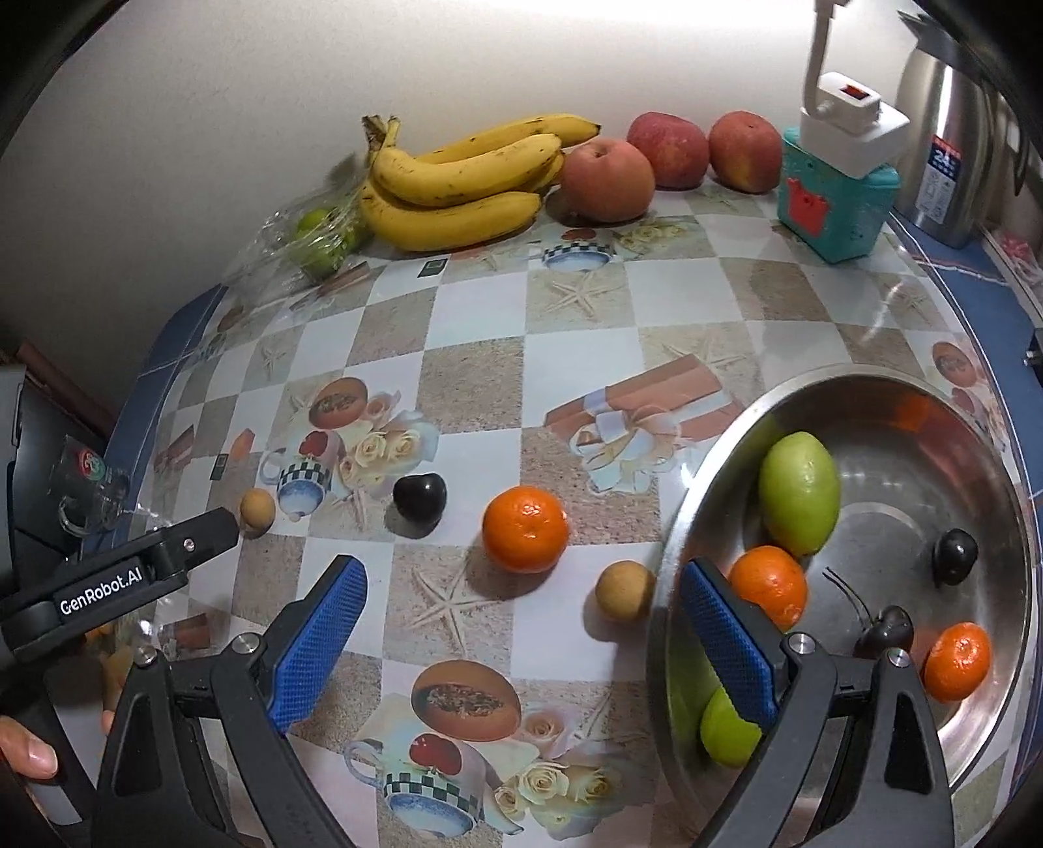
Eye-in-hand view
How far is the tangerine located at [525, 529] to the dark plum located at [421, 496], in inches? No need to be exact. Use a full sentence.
The straight-line distance between the tangerine and the dark plum is 2 inches.
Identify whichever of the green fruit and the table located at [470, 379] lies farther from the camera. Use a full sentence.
Of the green fruit and the table, the one with the larger depth is the table.
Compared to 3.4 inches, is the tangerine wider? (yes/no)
No.
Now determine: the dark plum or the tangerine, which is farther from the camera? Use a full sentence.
For the dark plum versus the tangerine, the deeper object is the dark plum.
